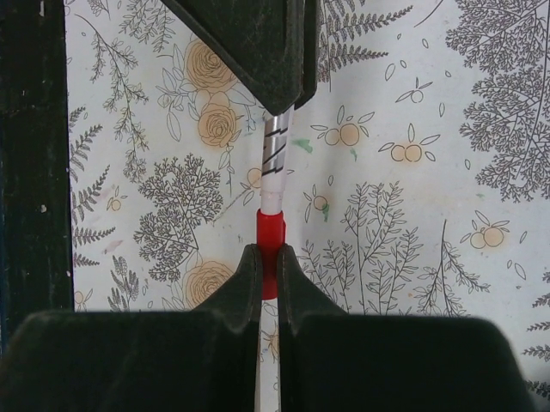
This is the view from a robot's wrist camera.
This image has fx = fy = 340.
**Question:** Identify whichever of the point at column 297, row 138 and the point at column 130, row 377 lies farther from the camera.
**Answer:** As for the point at column 297, row 138 and the point at column 130, row 377, the farther away is the point at column 297, row 138.

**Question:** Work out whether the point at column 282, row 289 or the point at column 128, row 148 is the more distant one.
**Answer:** Out of the point at column 282, row 289 and the point at column 128, row 148, the one further from the camera is the point at column 128, row 148.

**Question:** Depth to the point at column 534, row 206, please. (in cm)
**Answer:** The distance between the lens and the point at column 534, row 206 is 17 cm.

